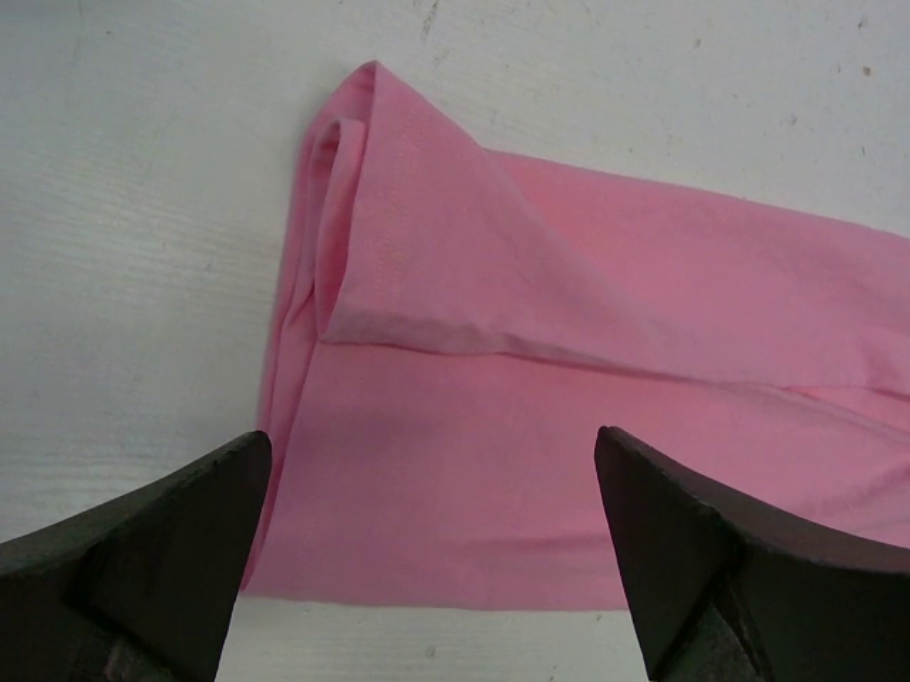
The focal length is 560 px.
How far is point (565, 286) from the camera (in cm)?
23.4
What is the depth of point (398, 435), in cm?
22.9
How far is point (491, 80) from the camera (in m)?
0.241
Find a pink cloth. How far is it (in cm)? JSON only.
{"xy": [485, 306], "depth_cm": 21.6}
